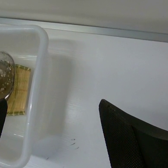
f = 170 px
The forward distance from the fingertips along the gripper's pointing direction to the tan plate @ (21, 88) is 20.7 centimeters.
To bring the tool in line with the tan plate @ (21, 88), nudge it left.
